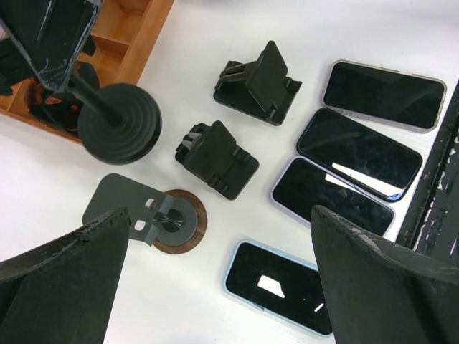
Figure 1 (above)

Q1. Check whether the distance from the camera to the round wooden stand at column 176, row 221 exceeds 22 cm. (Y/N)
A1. Y

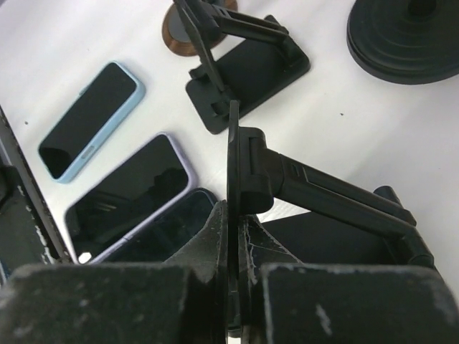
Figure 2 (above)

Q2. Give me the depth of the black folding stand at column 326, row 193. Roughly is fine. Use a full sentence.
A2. The black folding stand at column 326, row 193 lies at roughly 14 cm from the camera.

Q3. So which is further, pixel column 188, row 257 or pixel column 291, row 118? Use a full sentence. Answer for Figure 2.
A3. Given pixel column 188, row 257 and pixel column 291, row 118, the farther one from the lens is pixel column 291, row 118.

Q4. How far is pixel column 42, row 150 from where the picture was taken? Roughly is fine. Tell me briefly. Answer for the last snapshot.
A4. The depth of pixel column 42, row 150 is 38 cm.

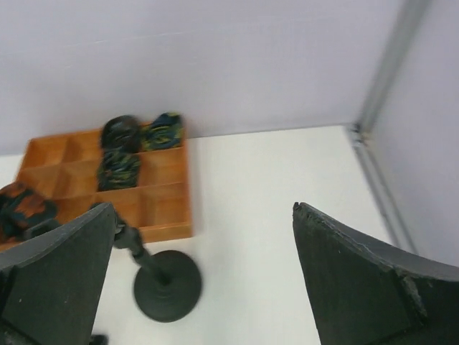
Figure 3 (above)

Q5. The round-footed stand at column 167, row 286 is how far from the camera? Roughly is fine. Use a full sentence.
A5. The distance between the lens and the round-footed stand at column 167, row 286 is 48 cm.

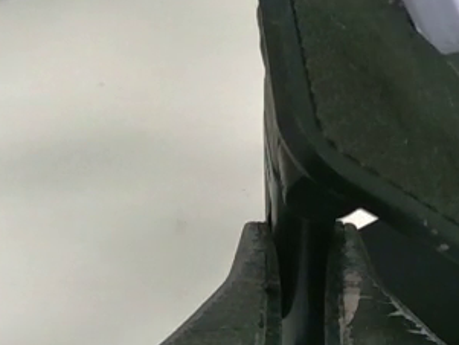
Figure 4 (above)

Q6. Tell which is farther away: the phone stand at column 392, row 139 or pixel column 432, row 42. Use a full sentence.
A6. Of the phone stand at column 392, row 139 and pixel column 432, row 42, the more remote from the camera is pixel column 432, row 42.

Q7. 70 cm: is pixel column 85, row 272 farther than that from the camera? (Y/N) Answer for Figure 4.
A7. N

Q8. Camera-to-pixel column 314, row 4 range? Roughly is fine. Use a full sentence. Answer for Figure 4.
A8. The distance from the camera to pixel column 314, row 4 is 10 cm.

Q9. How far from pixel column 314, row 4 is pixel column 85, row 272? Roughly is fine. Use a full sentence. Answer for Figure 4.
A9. The distance of pixel column 85, row 272 from pixel column 314, row 4 is about 32 cm.

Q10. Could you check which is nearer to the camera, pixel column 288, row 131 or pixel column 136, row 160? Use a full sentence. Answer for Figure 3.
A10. Of pixel column 288, row 131 and pixel column 136, row 160, the camera is closer to pixel column 136, row 160.

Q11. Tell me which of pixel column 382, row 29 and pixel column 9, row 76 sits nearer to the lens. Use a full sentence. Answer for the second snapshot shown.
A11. Between pixel column 382, row 29 and pixel column 9, row 76, the one closer to the camera is pixel column 382, row 29.

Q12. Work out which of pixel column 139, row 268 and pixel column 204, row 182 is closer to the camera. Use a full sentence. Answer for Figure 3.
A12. Pixel column 139, row 268 and pixel column 204, row 182 differ in depth, and the closer of them is pixel column 139, row 268.

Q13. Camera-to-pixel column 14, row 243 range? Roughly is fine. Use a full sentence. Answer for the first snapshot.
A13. Judging by eye, pixel column 14, row 243 is 50 cm from the camera.

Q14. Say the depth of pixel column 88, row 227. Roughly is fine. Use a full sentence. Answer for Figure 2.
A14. The range from the camera to pixel column 88, row 227 is 32 cm.

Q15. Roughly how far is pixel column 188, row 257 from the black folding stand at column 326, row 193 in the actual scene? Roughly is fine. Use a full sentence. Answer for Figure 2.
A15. As the crow flies, pixel column 188, row 257 to the black folding stand at column 326, row 193 is 8 cm.

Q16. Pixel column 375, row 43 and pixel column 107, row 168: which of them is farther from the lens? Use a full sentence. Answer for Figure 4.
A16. For pixel column 375, row 43 versus pixel column 107, row 168, the deeper object is pixel column 107, row 168.

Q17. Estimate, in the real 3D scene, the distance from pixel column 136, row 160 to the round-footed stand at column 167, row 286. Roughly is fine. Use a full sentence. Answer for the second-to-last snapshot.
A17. From pixel column 136, row 160 to the round-footed stand at column 167, row 286 it is 24 cm.

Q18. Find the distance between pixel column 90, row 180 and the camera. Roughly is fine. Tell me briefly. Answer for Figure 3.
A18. The depth of pixel column 90, row 180 is 62 cm.

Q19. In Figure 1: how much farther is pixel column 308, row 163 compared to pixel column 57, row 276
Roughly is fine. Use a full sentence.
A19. Depth-wise, pixel column 308, row 163 exceeds pixel column 57, row 276 by 34 cm.

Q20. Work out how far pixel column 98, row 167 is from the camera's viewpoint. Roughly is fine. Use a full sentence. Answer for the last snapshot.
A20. The photo places pixel column 98, row 167 at a depth of 41 cm.

